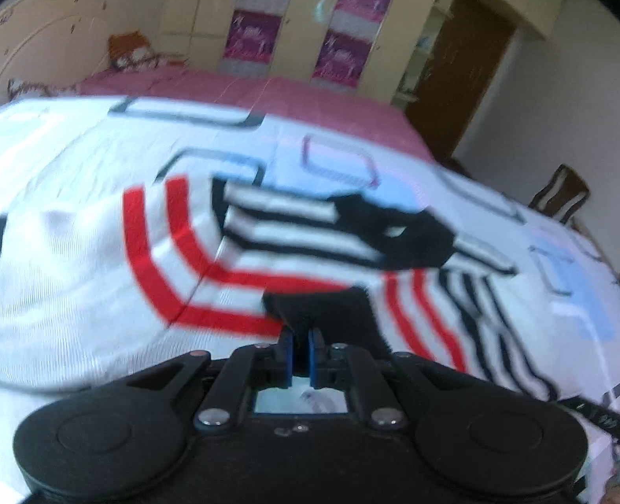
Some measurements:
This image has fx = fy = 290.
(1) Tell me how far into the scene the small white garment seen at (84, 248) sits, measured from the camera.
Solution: ~16.6 centimeters
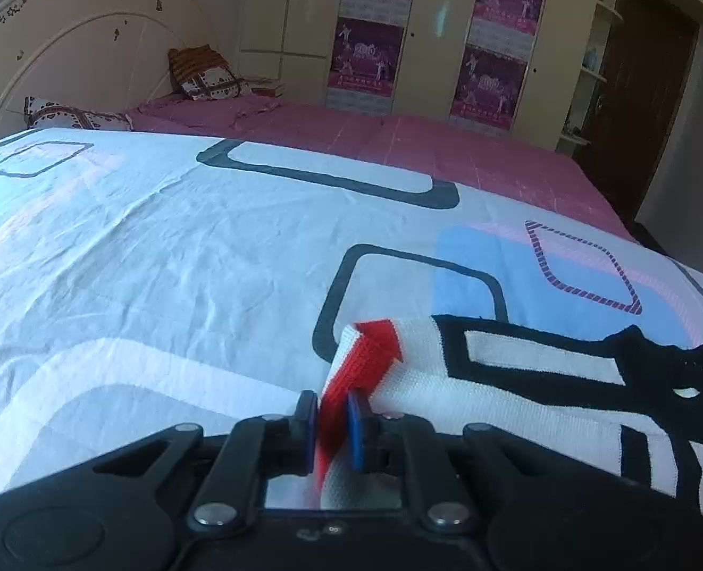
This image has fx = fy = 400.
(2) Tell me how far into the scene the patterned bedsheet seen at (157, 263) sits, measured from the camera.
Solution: ~20.7 centimeters
